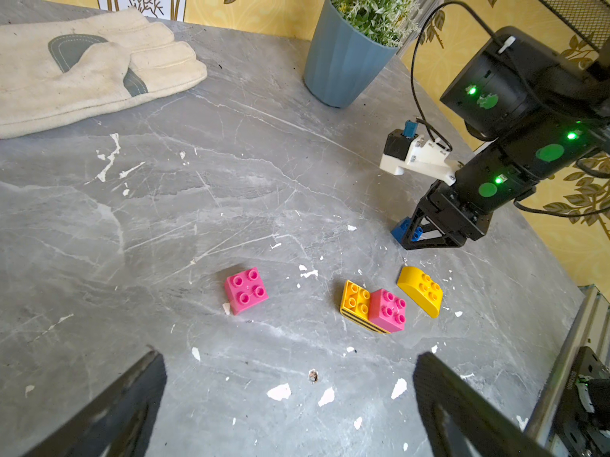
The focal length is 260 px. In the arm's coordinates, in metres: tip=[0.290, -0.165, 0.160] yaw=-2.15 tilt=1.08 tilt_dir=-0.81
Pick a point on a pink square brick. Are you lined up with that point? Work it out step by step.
Pink square brick: pixel (246, 291)
Spot straight below the gripper: (215, 382)
Gap right in the image ≈ 0.016 m
Gap up in the image ≈ 0.068 m
Image right, in the arm's axes = (cos(yaw), sin(yaw)) = (cos(-2.15), sin(-2.15)) = (-0.547, -0.837)
Image up, in the arm's axes = (-sin(yaw), cos(yaw)) = (0.837, -0.547)
Move = gap right · image right + gap up · image up = 0.016 · (-0.547, -0.837) + 0.068 · (0.837, -0.547) = (0.048, -0.051) m
New position = tip + move = (0.290, -0.165) + (0.048, -0.051) = (0.338, -0.216) m
Distance to move = √(0.048² + (-0.051)²) = 0.070 m
Lined up (within 0.02 m)? 0.070 ≥ 0.02, so no
